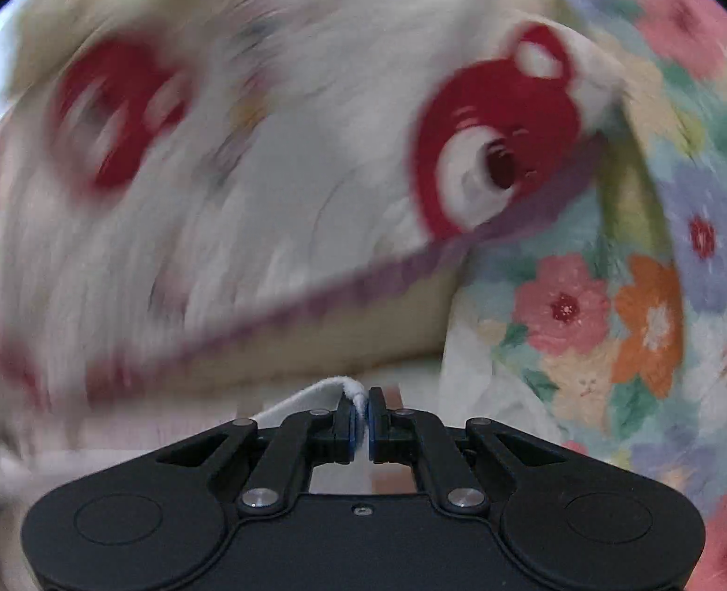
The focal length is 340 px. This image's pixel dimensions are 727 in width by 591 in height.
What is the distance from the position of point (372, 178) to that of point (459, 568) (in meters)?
0.356

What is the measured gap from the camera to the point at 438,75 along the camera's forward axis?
0.959 feet

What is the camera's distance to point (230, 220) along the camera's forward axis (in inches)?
15.04

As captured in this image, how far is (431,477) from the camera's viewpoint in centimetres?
6.2

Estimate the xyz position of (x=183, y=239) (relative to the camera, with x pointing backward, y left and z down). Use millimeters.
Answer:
(-388, 222, -72)

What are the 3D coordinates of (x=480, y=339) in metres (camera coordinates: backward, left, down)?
(-0.471, -0.166, 0.061)

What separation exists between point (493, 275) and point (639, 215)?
0.212 m

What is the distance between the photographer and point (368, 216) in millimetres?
375

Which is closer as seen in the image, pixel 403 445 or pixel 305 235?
pixel 403 445

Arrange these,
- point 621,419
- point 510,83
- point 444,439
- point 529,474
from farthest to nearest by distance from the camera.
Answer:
1. point 621,419
2. point 510,83
3. point 444,439
4. point 529,474

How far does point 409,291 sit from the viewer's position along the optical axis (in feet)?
1.533

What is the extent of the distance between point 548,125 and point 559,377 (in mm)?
329

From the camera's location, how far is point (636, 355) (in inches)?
13.38

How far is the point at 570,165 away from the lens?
34.2 centimetres

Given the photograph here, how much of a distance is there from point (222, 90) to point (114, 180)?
0.175 metres

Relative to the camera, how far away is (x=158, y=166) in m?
0.338

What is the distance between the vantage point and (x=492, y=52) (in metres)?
0.266

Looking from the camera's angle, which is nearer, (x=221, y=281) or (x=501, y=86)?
(x=501, y=86)

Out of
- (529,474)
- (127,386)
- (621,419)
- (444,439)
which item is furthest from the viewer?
(127,386)

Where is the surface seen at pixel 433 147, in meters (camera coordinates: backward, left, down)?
(-0.327, -0.071, -0.151)

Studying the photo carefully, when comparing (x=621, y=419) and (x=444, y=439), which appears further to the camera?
(x=621, y=419)

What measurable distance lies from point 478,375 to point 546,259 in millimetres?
184

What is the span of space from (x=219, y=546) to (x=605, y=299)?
0.516 meters
